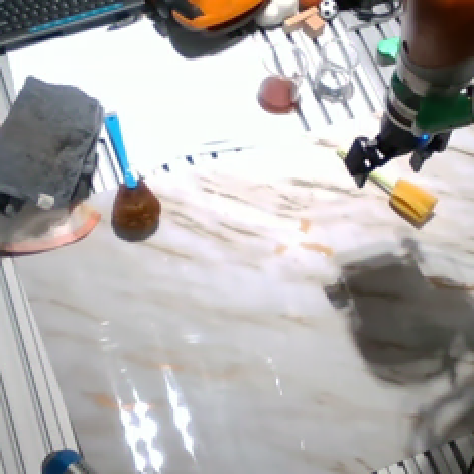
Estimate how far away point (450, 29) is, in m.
0.979
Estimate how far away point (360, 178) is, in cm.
130.5
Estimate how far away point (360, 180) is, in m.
1.310
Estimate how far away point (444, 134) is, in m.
1.263
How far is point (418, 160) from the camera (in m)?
1.324
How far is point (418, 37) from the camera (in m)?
1.024
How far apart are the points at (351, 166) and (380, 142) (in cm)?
5.3
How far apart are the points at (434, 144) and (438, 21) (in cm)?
34.4
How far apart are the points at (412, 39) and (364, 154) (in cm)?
22.3
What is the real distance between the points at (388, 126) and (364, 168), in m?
0.087
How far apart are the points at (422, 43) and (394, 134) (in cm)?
19.3
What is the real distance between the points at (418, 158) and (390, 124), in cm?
13.9
